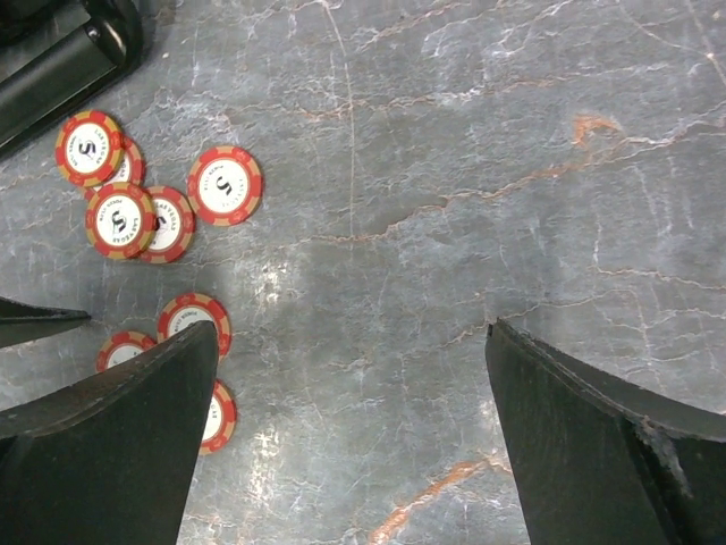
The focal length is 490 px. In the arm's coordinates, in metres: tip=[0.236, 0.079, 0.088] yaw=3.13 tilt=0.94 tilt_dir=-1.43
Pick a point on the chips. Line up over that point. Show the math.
Chips: pixel (224, 185)
Spot straight below the gripper: (387, 316)
Error right in the picture ≈ -0.081 m
Error up in the picture ≈ 0.064 m
Picture right, in the arm's axes = (cos(yaw), sin(yaw)) = (cos(3.13), sin(3.13)) = (-1.000, 0.012)
Picture up, in the arm's axes = (-sin(yaw), cos(yaw)) = (-0.012, -1.000)
Move = error right × picture right + error up × picture up = -0.081 × (-1.000, 0.012) + 0.064 × (-0.012, -1.000) = (0.080, -0.065) m
Target = tip + move = (0.236, 0.079) + (0.080, -0.065) = (0.316, 0.014) m
Length of the move = √(0.080² + (-0.065)²) = 0.103 m
Lined up to begin with (within 0.02 m)? 0.103 ≥ 0.02, so no
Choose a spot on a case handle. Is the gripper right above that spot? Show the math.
Case handle: pixel (24, 80)
Spot straight below the gripper: (387, 316)
Error right in the picture ≈ -0.177 m
Error up in the picture ≈ 0.116 m
Picture right, in the arm's axes = (cos(yaw), sin(yaw)) = (cos(3.13), sin(3.13)) = (-1.000, 0.012)
Picture up, in the arm's axes = (-sin(yaw), cos(yaw)) = (-0.012, -1.000)
Move = error right × picture right + error up × picture up = -0.177 × (-1.000, 0.012) + 0.116 × (-0.012, -1.000) = (0.176, -0.118) m
Target = tip + move = (0.236, 0.079) + (0.176, -0.118) = (0.412, -0.039) m
Length of the move = √(0.176² + (-0.118)²) = 0.212 m
Lined up (within 0.02 m)? 0.212 ≥ 0.02, so no
